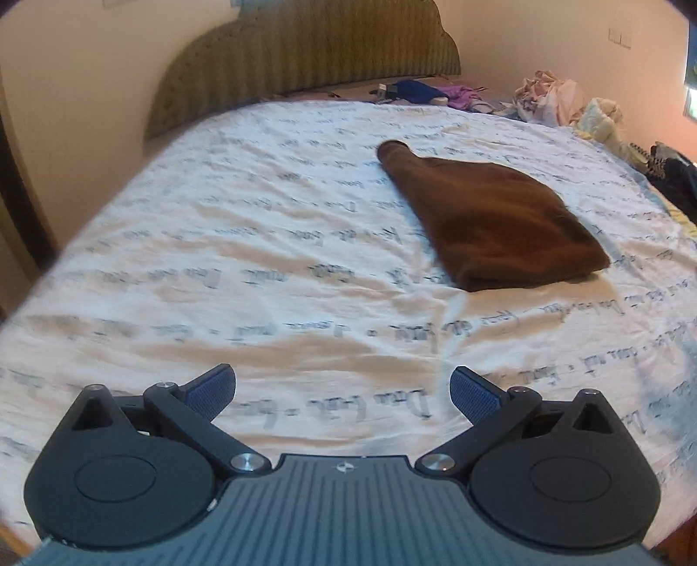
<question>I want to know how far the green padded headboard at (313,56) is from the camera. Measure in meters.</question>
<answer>1.073</answer>
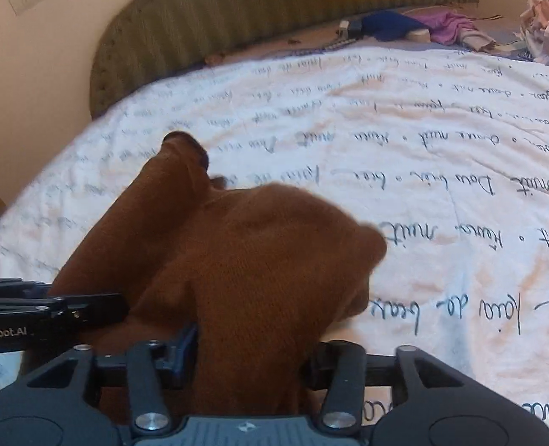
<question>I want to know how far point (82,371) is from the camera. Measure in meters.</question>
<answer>0.063</answer>
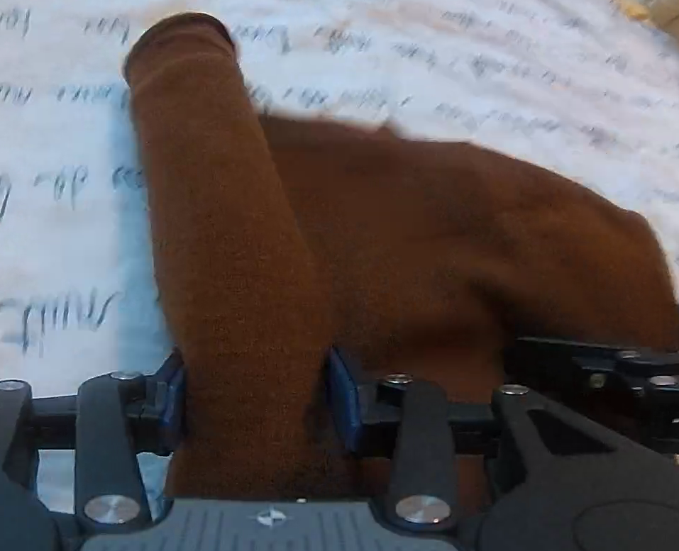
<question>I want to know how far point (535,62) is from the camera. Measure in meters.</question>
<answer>0.431</answer>
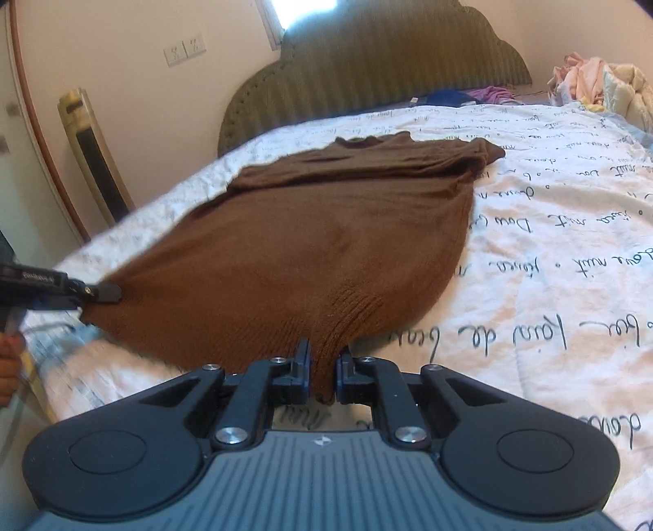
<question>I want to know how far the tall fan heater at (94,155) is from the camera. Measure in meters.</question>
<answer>0.826</answer>
